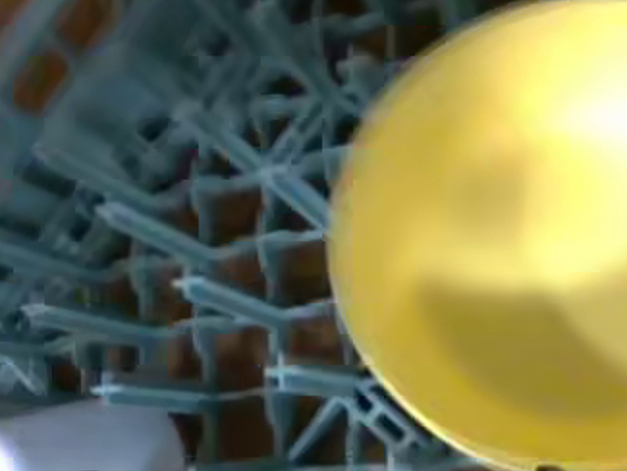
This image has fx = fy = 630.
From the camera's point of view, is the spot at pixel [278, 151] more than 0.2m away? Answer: Yes
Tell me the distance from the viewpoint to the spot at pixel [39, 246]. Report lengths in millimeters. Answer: Approximately 364mm
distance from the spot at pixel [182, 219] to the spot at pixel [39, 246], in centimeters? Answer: Approximately 8.9cm
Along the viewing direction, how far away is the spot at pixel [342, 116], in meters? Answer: Approximately 0.327m
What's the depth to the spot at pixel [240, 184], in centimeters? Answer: Approximately 34.0cm
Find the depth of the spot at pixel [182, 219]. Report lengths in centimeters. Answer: Approximately 35.0cm
